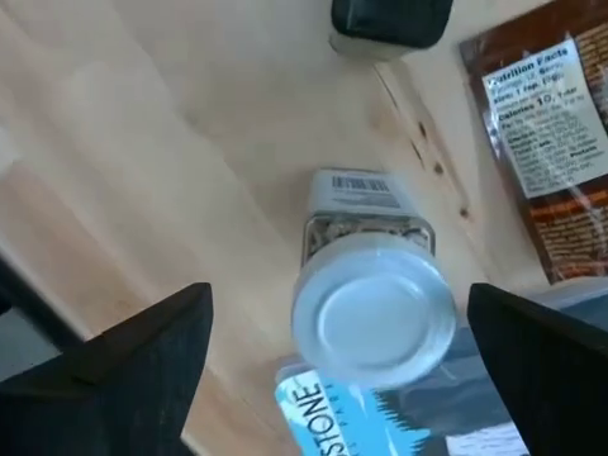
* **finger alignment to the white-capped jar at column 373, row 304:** right 0.008 m and down 0.001 m
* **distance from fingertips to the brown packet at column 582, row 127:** 0.161 m
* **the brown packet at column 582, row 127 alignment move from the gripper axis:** right 0.120 m and up 0.034 m
